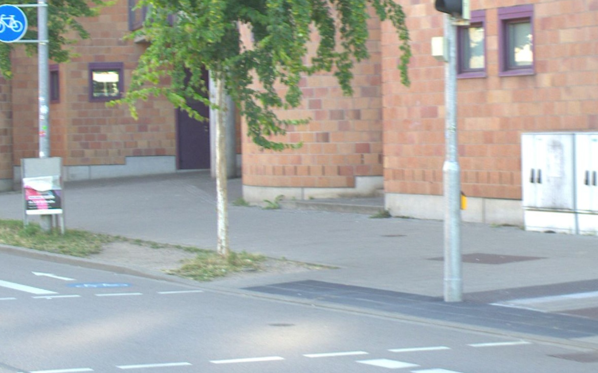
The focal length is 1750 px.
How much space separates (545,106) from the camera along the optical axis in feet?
82.7

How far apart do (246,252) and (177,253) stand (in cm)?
117

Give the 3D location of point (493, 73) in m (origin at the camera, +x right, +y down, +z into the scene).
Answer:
(2.95, -1.69, 26.49)

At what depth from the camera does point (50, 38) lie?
28891 mm

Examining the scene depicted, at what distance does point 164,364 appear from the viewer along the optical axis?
13.2 metres

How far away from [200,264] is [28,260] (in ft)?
9.04

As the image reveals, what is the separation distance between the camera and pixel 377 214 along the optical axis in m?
29.6

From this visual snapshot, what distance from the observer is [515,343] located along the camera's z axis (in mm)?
14413

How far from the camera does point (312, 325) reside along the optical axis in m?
16.2

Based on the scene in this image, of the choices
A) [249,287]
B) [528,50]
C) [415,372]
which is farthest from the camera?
[528,50]

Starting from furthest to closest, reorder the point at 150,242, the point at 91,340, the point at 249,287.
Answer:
the point at 150,242
the point at 249,287
the point at 91,340

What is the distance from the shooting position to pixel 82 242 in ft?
92.3

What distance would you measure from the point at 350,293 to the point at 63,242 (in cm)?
990

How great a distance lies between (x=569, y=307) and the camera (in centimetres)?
1663

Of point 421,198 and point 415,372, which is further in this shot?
point 421,198

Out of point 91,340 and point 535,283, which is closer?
point 91,340

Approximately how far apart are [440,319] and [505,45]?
10.5 metres

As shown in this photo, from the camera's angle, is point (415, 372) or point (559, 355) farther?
point (559, 355)

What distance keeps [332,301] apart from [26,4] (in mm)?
12875

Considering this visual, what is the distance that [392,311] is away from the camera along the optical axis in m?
17.1

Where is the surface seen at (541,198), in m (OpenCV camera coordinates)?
(3.41, 0.17, 24.64)

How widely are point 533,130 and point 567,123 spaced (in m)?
0.77

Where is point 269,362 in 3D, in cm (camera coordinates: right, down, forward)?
(-23, 132, 1332)
